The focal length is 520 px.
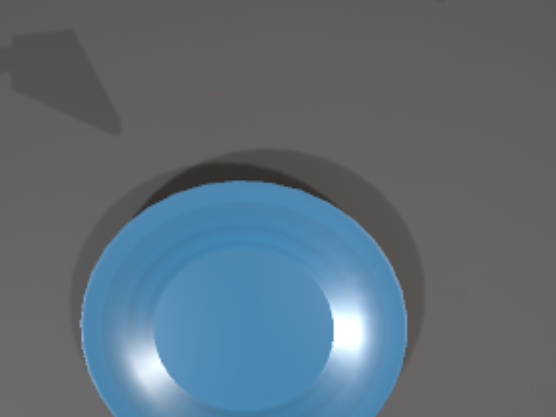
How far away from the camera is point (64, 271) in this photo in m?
0.31

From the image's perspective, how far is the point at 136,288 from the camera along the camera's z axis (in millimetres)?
304

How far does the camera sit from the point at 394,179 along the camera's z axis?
307 mm

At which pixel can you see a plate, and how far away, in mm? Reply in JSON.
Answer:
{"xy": [243, 328], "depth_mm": 319}

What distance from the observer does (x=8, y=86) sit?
0.28 meters

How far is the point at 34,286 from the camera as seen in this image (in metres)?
0.31
